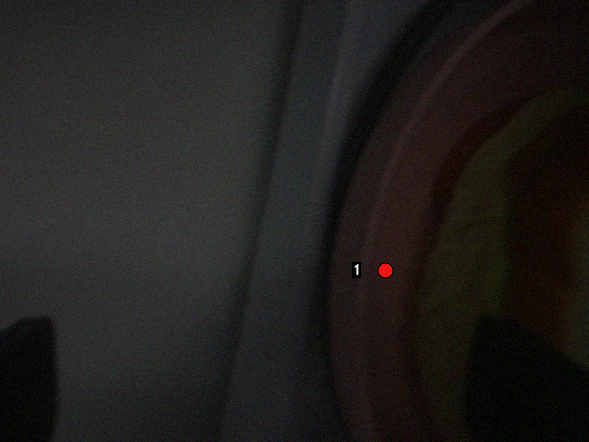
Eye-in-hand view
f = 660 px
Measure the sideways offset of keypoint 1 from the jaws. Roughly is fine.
Taken left-right from the claw, keypoint 1 is located 0.04 m to the right.
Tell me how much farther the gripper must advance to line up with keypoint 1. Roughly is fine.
The fingertips would draw level with keypoint 1 after a forward move of 0.10 m.
